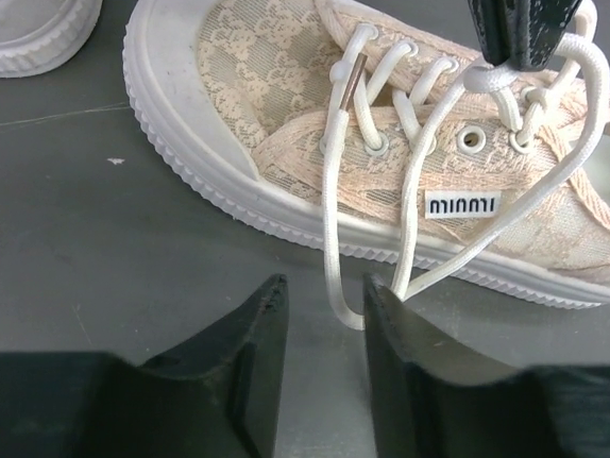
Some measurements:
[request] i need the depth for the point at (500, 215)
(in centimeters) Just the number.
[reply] 13.8
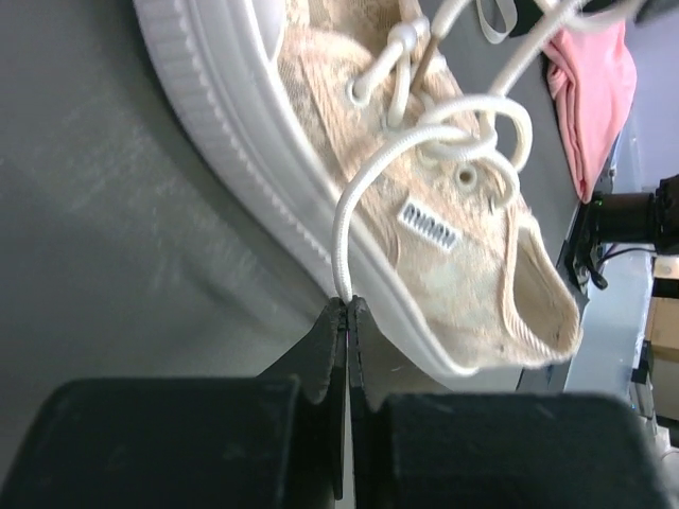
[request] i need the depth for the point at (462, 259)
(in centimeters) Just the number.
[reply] 15.5
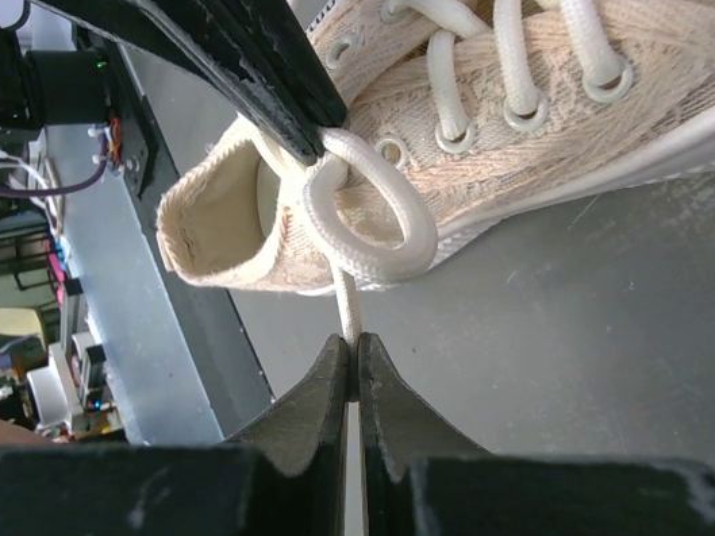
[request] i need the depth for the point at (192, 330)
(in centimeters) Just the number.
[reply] 47.6
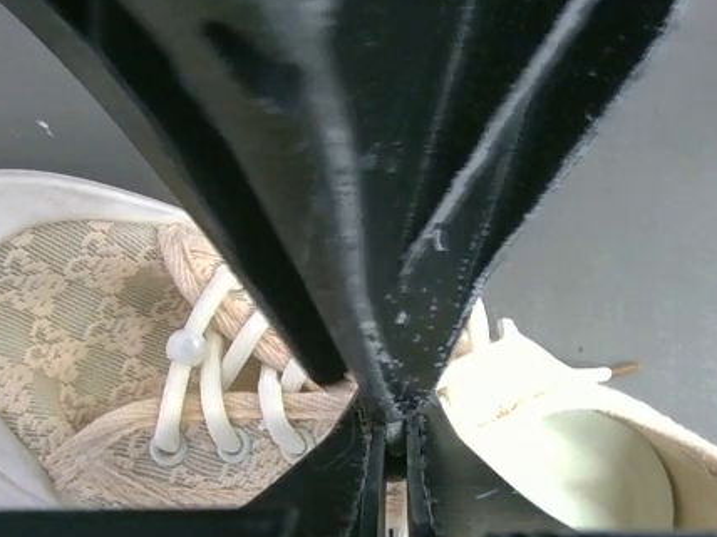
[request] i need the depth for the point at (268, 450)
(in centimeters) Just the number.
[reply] 15.8
